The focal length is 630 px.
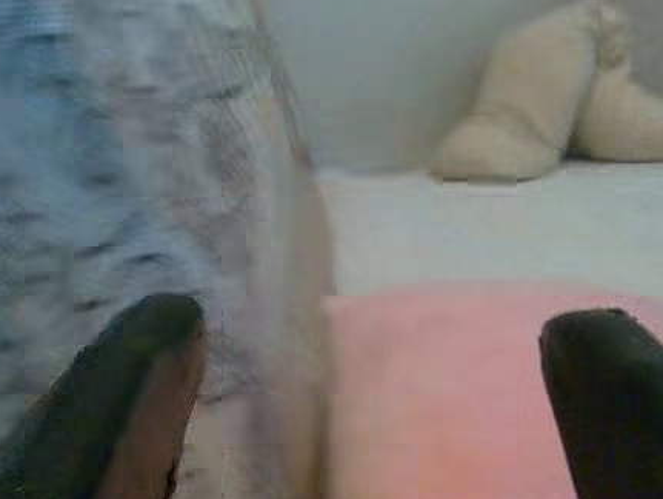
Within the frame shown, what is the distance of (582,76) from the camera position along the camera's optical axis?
43.33 inches

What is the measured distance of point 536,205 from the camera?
95.1 cm

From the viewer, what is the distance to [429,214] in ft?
3.114

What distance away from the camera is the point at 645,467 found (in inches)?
2.81

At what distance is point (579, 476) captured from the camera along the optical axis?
0.294 ft

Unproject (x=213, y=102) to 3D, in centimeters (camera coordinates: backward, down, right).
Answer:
(-36.5, -8.4, -6.8)

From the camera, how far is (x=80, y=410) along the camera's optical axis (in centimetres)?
6.8

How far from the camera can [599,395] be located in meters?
0.083

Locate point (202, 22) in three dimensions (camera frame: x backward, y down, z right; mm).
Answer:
(-442, -157, -90)

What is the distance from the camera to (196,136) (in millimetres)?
278

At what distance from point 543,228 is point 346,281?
0.981 ft

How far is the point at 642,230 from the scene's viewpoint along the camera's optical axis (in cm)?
85.4

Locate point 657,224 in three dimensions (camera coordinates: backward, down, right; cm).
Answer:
(-87.1, -3.4, 45.0)

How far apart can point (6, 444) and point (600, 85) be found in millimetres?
1208
